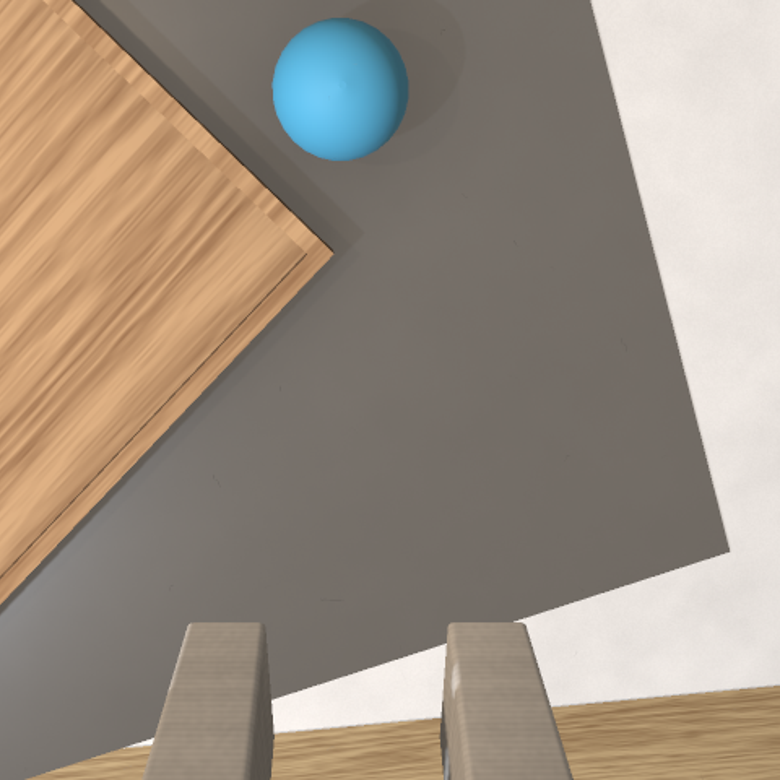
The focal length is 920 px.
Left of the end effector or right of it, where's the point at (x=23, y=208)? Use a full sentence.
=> Relative to the end effector, the point at (x=23, y=208) falls on the left.
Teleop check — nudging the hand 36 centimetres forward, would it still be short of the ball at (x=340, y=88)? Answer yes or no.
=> no
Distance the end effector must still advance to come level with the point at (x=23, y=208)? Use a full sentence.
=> The gripper's remaining advance to be level with the point at (x=23, y=208) is 23.1 centimetres.
